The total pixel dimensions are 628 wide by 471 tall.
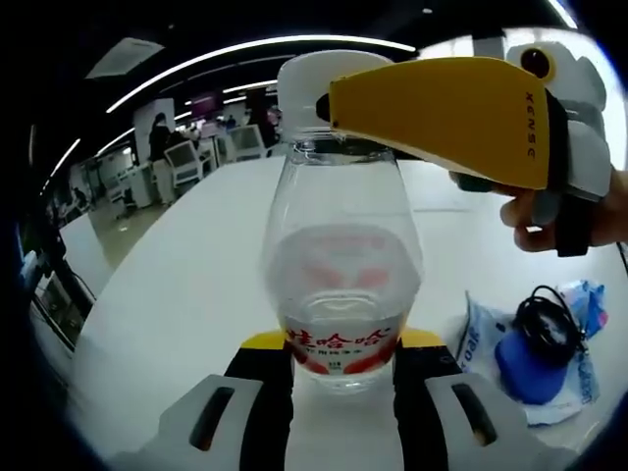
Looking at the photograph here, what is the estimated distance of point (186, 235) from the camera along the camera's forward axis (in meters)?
0.312

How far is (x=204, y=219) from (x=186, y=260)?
0.138 m

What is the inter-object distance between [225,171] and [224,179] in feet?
0.429

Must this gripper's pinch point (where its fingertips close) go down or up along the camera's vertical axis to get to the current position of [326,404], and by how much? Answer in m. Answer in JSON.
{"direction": "down", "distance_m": 0.067}

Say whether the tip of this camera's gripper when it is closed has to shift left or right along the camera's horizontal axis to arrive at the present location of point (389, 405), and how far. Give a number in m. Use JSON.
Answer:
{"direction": "right", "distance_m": 0.043}

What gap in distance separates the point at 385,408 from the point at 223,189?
23.02 inches

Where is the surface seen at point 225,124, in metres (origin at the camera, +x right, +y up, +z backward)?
(-1.781, 1.928, -2.683)

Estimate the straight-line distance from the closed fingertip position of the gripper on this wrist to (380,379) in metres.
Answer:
0.067

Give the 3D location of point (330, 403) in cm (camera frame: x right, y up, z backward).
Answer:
(-0.2, -11.7, -11.7)

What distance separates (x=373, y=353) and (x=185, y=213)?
1.618ft

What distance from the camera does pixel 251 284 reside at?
220 millimetres

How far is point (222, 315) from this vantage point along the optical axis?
18.1 cm

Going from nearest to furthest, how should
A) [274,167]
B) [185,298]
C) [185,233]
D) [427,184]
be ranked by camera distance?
1. [185,298]
2. [185,233]
3. [427,184]
4. [274,167]

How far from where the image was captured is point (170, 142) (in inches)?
71.26

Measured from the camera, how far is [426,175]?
1.926 feet

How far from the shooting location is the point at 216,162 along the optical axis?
286.9cm

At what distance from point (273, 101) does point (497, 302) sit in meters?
3.451

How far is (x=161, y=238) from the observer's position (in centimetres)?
30.3

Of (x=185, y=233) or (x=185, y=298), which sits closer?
(x=185, y=298)

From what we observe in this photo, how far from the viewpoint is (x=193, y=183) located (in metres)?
2.269

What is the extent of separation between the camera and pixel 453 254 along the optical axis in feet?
0.846

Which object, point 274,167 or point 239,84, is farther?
point 239,84

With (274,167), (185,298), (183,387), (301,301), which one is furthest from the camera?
(274,167)

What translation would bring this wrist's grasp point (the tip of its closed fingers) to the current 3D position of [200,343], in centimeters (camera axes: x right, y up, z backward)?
(-12.3, -4.6, -2.5)

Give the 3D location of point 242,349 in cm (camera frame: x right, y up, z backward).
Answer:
(-4.1, -5.0, -7.9)

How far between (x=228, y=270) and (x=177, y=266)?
0.097 meters

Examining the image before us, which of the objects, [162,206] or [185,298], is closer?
[185,298]
